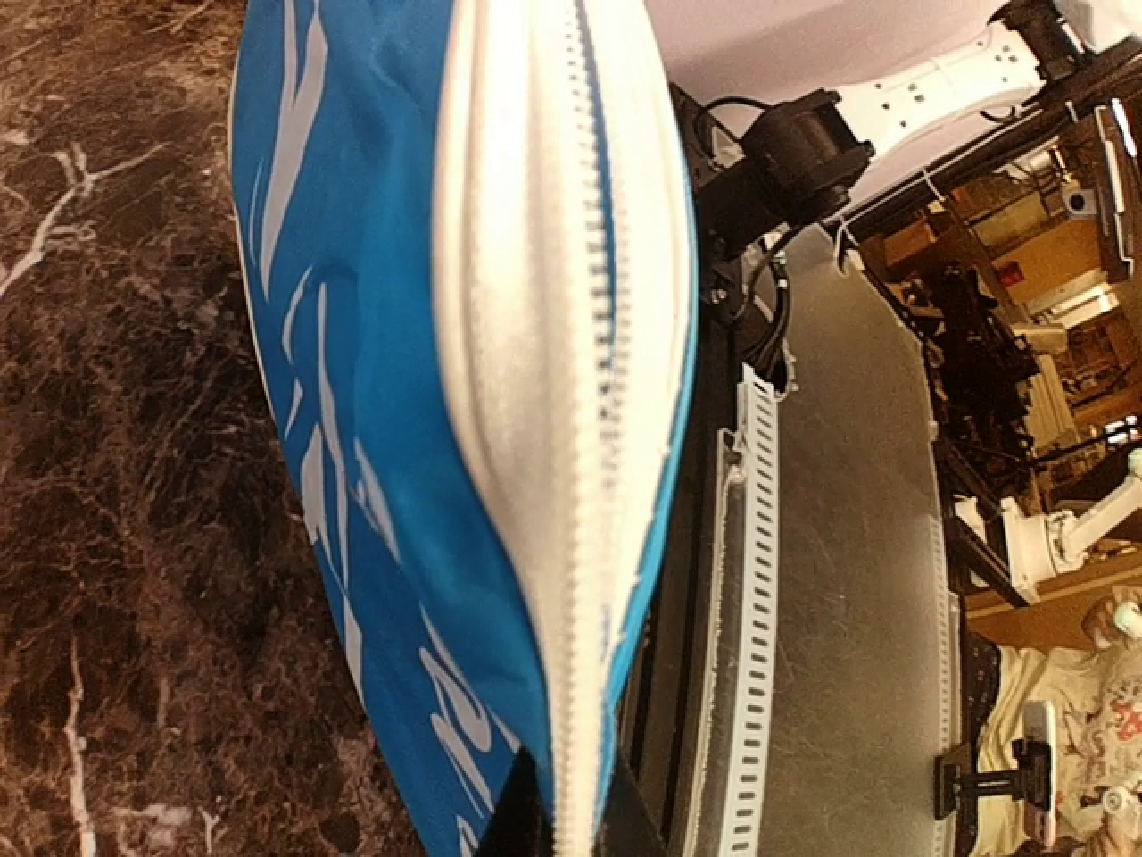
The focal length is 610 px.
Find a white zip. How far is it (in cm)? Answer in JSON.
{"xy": [561, 374], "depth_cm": 6.4}
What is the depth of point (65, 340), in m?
0.181
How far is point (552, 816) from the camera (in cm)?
6.3
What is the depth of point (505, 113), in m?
0.061
